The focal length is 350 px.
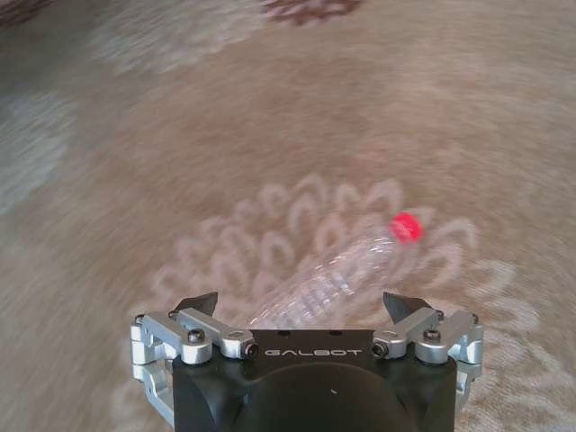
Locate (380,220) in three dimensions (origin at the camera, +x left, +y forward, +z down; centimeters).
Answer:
(-10.9, 39.9, 0.1)

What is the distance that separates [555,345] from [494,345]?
47 millimetres

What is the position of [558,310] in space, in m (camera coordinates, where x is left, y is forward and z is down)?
(-0.247, 0.313, 0.083)

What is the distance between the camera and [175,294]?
0.42 m

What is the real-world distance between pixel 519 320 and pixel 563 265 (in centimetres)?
7.3

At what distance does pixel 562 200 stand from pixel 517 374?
19.2 centimetres

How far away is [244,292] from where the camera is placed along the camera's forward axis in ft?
1.30

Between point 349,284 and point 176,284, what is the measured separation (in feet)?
0.68

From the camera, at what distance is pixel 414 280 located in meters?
0.36

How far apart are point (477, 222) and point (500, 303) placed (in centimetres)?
8.8

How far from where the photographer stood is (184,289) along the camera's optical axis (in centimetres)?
41.7

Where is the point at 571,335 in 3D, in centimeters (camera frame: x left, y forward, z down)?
(-25.0, 30.2, 10.1)

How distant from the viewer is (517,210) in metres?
0.37

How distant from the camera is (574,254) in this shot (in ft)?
1.10

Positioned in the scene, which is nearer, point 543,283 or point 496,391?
point 496,391

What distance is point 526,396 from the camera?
0.948ft

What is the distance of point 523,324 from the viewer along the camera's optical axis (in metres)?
0.32

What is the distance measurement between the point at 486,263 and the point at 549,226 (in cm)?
7.7

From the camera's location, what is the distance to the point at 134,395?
0.36 meters

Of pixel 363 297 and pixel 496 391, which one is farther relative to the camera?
pixel 363 297

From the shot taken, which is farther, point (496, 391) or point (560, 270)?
point (560, 270)
